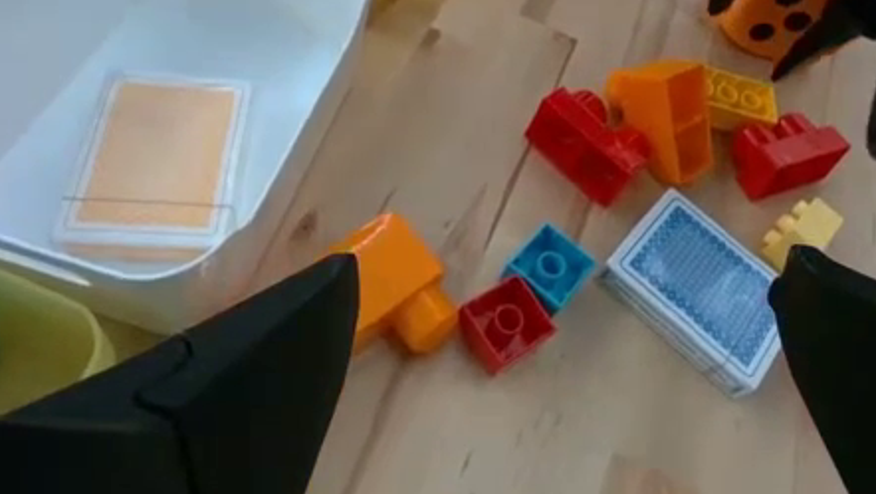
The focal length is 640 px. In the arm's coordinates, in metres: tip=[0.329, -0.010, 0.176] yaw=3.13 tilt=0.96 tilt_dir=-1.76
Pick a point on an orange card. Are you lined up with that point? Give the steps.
Orange card: pixel (157, 159)
Going straight down, the gripper lands at: (421, 462)
Offset right in the picture ≈ -0.130 m
Offset up in the picture ≈ 0.114 m
Picture right, in the arm's axes = (cos(yaw), sin(yaw)) = (cos(3.13), sin(3.13)) = (-1.000, 0.012)
Picture up, in the arm's axes = (-sin(yaw), cos(yaw)) = (-0.012, -1.000)
Move = offset right * picture right + offset up * picture up = -0.130 * (-1.000, 0.012) + 0.114 * (-0.012, -1.000) = (0.129, -0.116) m
Goal = tip + move = (0.329, -0.010) + (0.129, -0.116) = (0.458, -0.126) m
Distance to move = sqrt(0.129^2 + (-0.116)^2) = 0.173 m
Lined up (within 0.02 m)? 0.173 >= 0.02, so no
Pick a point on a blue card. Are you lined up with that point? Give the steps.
Blue card: pixel (702, 268)
Going straight down, the gripper lands at: (421, 462)
Offset right in the picture ≈ 0.134 m
Offset up in the picture ≈ 0.095 m
Picture right, in the arm's axes = (cos(yaw), sin(yaw)) = (cos(3.13), sin(3.13)) = (-1.000, 0.012)
Picture up, in the arm's axes = (-sin(yaw), cos(yaw)) = (-0.012, -1.000)
Move = offset right * picture right + offset up * picture up = 0.134 * (-1.000, 0.012) + 0.095 * (-0.012, -1.000) = (-0.135, -0.093) m
Goal = tip + move = (0.329, -0.010) + (-0.135, -0.093) = (0.194, -0.103) m
Distance to move = sqrt((-0.135)^2 + (-0.093)^2) = 0.164 m
Lined up (within 0.02 m)? 0.164 >= 0.02, so no
